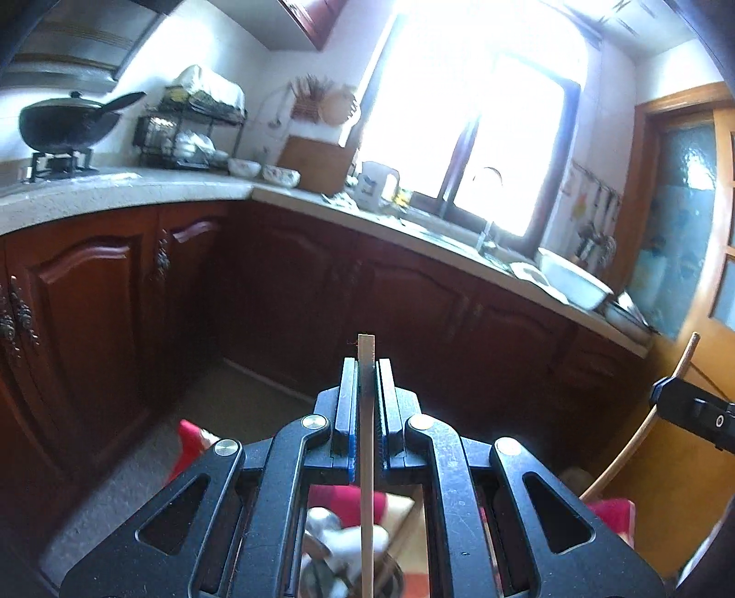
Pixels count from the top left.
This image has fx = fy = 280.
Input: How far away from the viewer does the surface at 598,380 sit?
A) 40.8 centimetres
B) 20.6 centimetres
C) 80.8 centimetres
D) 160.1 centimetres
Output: C) 80.8 centimetres
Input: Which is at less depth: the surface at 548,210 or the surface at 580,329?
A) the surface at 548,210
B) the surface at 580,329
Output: B) the surface at 580,329
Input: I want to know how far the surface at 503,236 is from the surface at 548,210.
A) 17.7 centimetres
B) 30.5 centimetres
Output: B) 30.5 centimetres
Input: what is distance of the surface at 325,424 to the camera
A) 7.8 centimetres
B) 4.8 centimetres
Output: A) 7.8 centimetres
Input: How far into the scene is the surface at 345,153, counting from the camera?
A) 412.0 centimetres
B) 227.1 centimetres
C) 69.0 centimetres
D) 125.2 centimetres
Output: D) 125.2 centimetres
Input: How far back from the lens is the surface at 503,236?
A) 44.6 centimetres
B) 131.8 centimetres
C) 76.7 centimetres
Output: B) 131.8 centimetres
